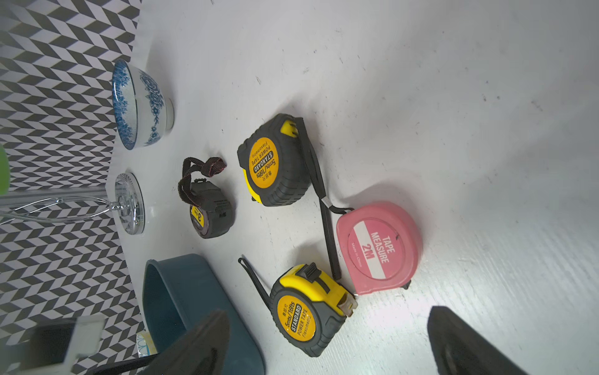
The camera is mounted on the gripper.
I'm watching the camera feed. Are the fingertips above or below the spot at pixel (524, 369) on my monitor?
In the photo, the fingertips are above the spot at pixel (524, 369).
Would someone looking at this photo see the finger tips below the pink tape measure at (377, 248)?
Yes.
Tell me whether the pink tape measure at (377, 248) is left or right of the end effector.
Pretty sure it's right.
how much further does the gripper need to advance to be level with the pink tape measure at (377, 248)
I'd say 52 mm.
